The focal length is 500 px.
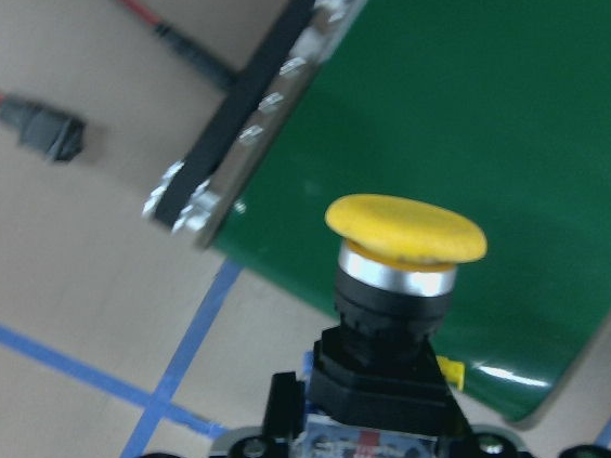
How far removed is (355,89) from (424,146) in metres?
0.033

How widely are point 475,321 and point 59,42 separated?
229mm

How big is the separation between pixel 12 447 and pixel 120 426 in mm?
61

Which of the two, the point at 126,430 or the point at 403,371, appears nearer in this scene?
the point at 403,371

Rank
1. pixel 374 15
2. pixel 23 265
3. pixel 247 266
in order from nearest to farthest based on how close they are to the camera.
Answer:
pixel 374 15 < pixel 247 266 < pixel 23 265

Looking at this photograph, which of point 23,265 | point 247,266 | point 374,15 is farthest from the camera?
point 23,265

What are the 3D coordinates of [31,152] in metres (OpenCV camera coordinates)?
(-0.136, -0.038, 0.252)

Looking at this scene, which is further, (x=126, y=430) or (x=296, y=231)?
(x=126, y=430)

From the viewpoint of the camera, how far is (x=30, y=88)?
0.247 meters

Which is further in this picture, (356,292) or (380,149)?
(380,149)

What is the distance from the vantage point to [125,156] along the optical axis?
254 mm

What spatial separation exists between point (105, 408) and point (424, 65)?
0.787ft

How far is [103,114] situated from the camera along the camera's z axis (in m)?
0.250

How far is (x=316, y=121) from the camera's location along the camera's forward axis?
18.3 centimetres

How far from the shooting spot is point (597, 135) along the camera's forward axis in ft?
0.604

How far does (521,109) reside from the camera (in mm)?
183

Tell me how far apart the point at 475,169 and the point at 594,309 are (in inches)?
2.94

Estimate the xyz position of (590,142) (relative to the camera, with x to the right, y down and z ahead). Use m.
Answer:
(0.107, -0.032, 0.185)

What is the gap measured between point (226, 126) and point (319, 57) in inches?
1.70

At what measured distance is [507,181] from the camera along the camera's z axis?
0.615 ft

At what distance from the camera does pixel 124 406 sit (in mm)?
278

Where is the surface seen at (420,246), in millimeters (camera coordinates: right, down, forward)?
(29, 4, 126)

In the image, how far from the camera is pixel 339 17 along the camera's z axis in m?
0.192
